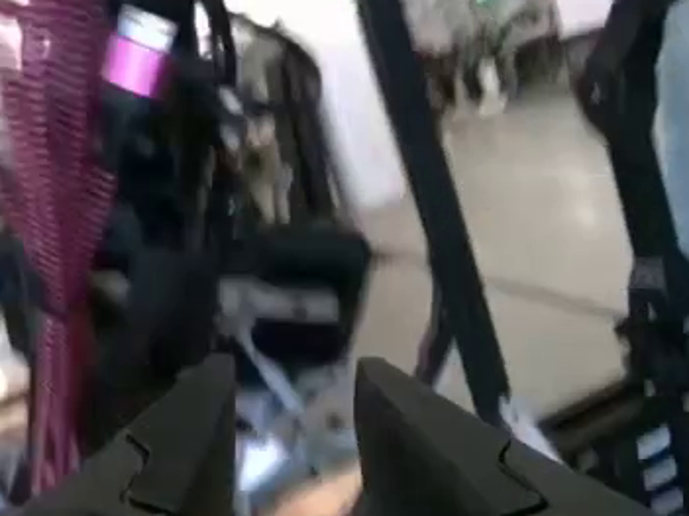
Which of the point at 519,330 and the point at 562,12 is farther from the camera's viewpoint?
the point at 562,12

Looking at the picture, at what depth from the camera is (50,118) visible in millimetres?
197

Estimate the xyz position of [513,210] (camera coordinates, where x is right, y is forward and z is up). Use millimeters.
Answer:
(1148, 4668, 323)

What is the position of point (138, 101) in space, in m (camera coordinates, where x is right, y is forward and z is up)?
(-0.070, 0.209, 0.053)

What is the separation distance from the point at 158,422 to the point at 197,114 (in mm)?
164

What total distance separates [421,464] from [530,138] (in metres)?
6.070

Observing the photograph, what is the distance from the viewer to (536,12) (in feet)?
17.509

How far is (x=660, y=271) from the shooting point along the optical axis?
812 millimetres

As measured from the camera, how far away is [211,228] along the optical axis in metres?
0.227

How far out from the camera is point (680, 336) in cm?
83.9

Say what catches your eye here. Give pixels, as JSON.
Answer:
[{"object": "red cable", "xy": [65, 159]}]

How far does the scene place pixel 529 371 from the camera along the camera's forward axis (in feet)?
9.268

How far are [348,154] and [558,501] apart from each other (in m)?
4.649

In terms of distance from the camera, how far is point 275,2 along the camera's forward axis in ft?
14.226

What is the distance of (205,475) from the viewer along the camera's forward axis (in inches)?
2.62

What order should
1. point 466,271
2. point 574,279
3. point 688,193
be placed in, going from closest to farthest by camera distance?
point 466,271 < point 688,193 < point 574,279

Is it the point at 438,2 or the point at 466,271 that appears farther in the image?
the point at 438,2
